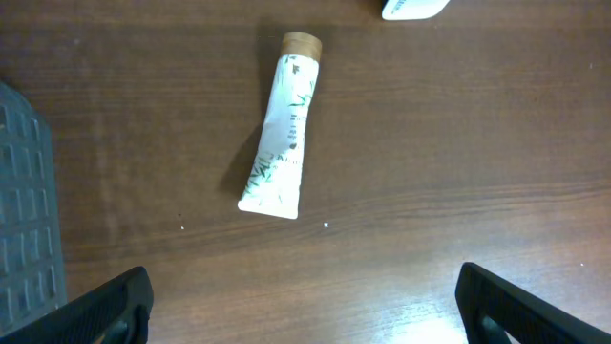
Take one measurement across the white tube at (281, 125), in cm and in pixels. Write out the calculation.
Physical size: about 20.9 cm
Edge pixels: (267, 213), (297, 32)
Size in pixels = sqrt((297 - 267)^2 + (213 - 32)^2) = 183 px
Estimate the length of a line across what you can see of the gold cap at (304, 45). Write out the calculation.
Physical size: about 4.5 cm
Edge pixels: (283, 42), (321, 49)
Size in pixels = sqrt((321 - 283)^2 + (49 - 42)^2) = 39 px
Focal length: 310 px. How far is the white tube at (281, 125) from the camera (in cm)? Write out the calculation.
Distance from the camera = focal length * physical size / size in pixels = 310 * 20.9 / 183 = 35.4 cm
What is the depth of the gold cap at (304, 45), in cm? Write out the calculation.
Distance from the camera = focal length * physical size / size in pixels = 310 * 4.5 / 39 = 35.8 cm
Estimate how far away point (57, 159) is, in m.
0.336
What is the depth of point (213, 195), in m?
0.369
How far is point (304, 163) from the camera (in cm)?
39.4
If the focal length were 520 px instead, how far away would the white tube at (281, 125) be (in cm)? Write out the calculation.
Distance from the camera = focal length * physical size / size in pixels = 520 * 20.9 / 183 = 59.4 cm
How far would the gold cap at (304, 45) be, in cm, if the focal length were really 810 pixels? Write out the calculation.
Distance from the camera = focal length * physical size / size in pixels = 810 * 4.5 / 39 = 93.5 cm
